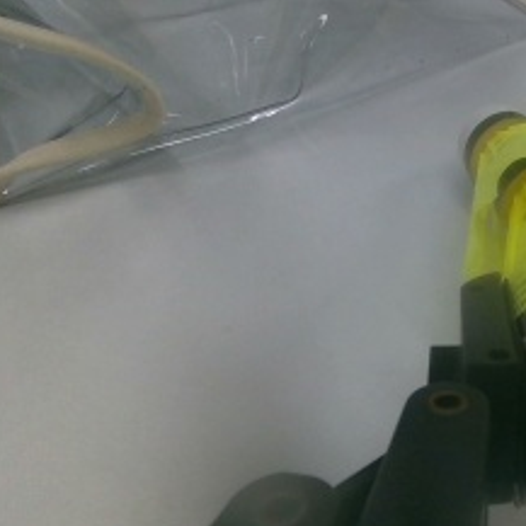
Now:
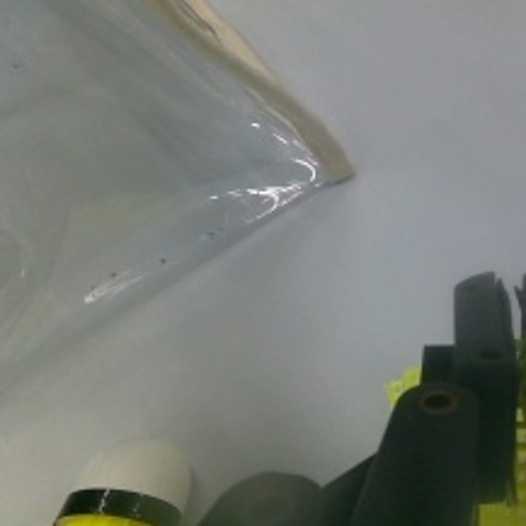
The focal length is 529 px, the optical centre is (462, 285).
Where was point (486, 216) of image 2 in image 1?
out of view
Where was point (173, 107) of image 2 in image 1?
out of view
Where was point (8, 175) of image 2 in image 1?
[303, 17]
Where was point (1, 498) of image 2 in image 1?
[316, 173]
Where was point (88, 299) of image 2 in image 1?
[368, 78]
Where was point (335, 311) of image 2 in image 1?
out of view
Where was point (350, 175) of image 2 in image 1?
out of view
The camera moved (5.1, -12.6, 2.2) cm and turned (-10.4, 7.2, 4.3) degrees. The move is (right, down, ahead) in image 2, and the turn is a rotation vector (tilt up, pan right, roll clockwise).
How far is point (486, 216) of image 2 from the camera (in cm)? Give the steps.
In image 1: out of view, so can't triangulate
Depth by eye ≈ 19.8 cm
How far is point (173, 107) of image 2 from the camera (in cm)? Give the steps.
In image 1: out of view, so can't triangulate
Depth by eye ≈ 21.4 cm
